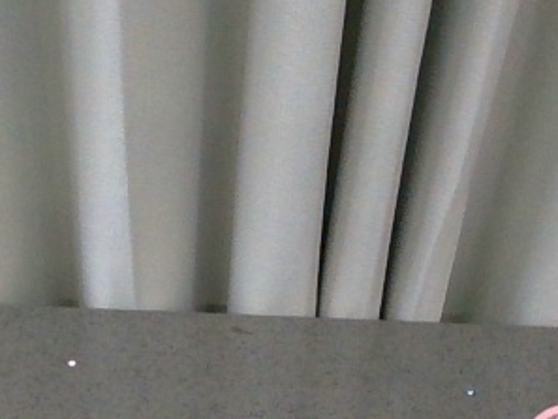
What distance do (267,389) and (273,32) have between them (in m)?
0.263

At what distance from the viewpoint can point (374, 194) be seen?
62.0 centimetres

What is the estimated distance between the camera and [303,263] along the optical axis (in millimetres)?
646

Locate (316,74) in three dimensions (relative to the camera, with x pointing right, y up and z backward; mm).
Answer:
(26, 96, -564)

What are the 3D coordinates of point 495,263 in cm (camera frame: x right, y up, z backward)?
(19.5, -5.1, -69.8)

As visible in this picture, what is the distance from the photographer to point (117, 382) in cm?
55.2

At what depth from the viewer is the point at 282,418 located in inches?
21.00

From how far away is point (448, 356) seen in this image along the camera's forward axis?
629 mm

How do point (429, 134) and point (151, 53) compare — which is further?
point (429, 134)

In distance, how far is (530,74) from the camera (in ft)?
2.054

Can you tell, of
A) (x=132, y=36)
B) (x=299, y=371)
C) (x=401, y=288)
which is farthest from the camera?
(x=401, y=288)

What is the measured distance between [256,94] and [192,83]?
0.049 m

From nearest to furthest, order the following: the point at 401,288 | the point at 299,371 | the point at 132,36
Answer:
the point at 132,36
the point at 299,371
the point at 401,288

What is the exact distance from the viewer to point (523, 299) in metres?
0.694

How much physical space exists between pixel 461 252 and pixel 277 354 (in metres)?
0.193

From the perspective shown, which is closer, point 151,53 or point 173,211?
point 151,53

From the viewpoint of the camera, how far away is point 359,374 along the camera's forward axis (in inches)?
23.36

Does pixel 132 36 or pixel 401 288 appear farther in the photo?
pixel 401 288

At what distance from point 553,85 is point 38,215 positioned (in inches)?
17.11

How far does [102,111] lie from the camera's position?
575 millimetres

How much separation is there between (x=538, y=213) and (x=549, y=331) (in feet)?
0.360

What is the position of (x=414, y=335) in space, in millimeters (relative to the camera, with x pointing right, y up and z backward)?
(117, -110, -655)

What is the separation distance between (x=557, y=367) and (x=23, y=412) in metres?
0.429
